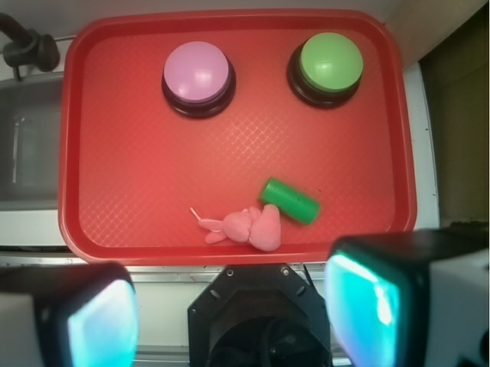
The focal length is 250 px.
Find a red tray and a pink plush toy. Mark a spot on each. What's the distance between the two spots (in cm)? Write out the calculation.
Red tray: at (106, 153), depth ≈ 29.6 cm
Pink plush toy: at (249, 226), depth ≈ 26.6 cm
Difference across the image ≈ 18.7 cm
Depth difference = 29.6 - 26.6 = 3.0 cm
Straight-line distance = √(difference across the image² + depth difference²) = √(18.7² + 3.0²) = 18.9 cm
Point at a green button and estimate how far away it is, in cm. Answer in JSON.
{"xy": [329, 67], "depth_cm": 26.4}
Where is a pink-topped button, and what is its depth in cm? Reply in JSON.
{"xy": [197, 79], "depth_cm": 26.8}
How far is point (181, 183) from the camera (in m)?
0.293
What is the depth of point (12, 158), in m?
0.301
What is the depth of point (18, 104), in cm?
30.6
